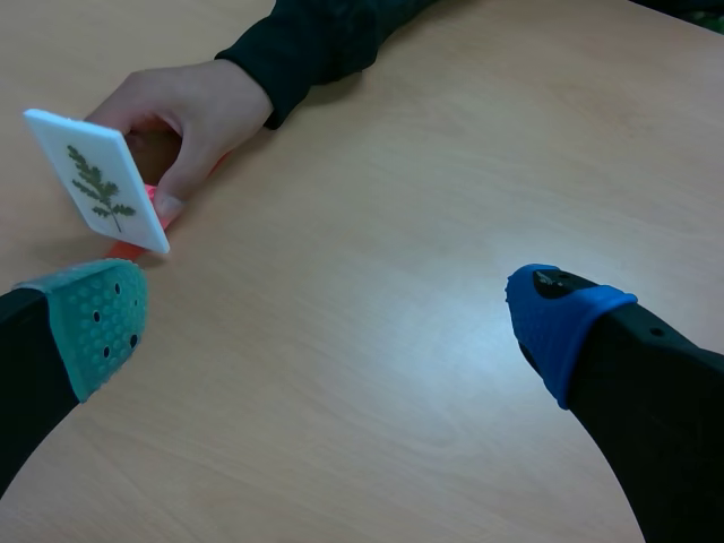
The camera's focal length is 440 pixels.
Q1. Is the surface at <198, 198> out past 50 cm from the camera?
A1. No.

Q2. In three-dimensional space, how far apart are the surface at <354, 412> and the surface at <567, 293> (centimeters)?
A2. 20.7 cm.

Q3. Tell me the distance between the camera and the surface at <354, 412>. [centimeters]
A3. 27.2 cm.

